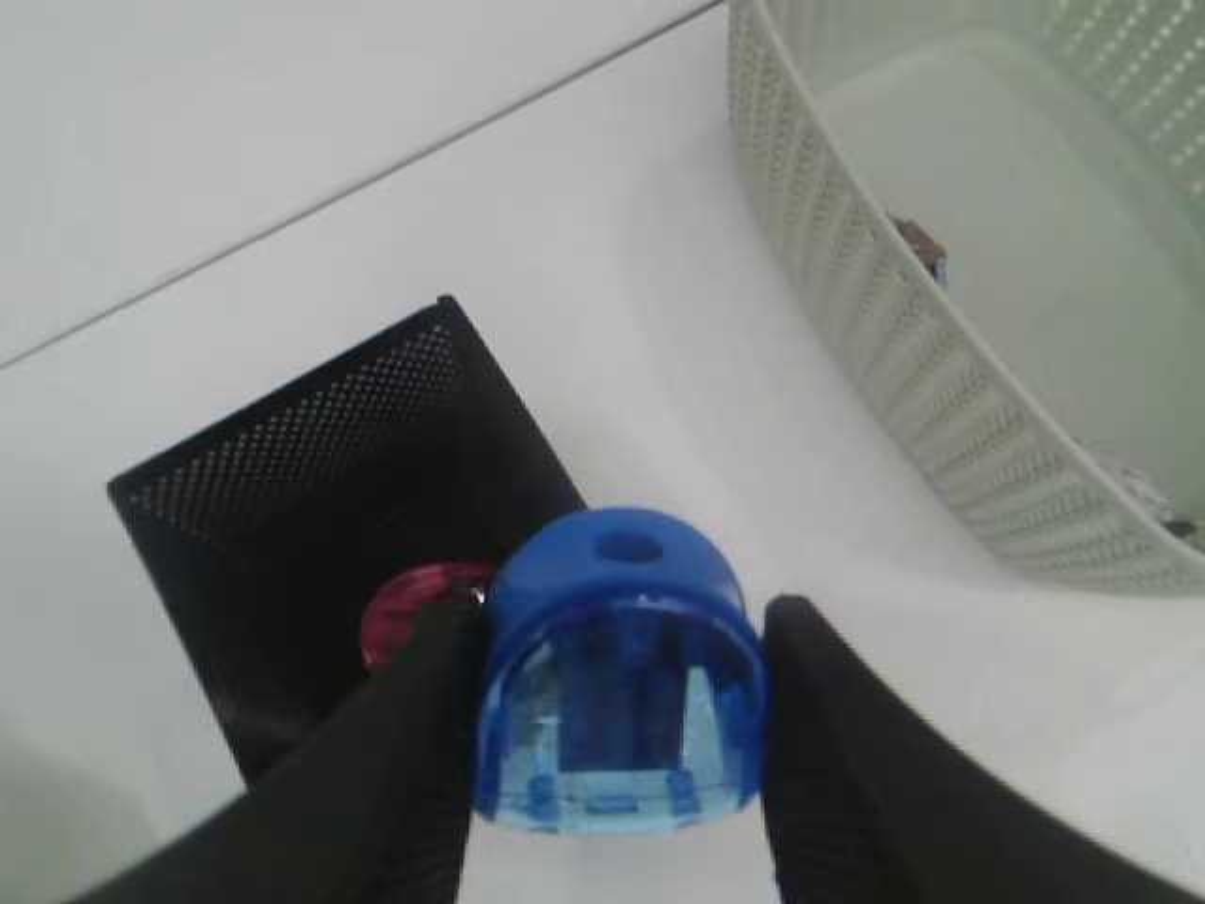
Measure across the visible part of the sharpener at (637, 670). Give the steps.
True size: about 3.1 cm
Edge pixels: (486, 670), (765, 670)
Size in the image = 765 - 486 = 279 px
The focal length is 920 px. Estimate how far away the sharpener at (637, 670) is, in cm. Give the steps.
Depth = focal length * true size / size in the image = 920 * 3.1 / 279 = 10.2 cm
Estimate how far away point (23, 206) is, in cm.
29.6
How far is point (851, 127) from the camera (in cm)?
30.8
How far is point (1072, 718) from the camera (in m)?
0.253
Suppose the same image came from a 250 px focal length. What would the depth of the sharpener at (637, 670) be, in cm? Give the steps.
Depth = focal length * true size / size in the image = 250 * 3.1 / 279 = 2.8 cm
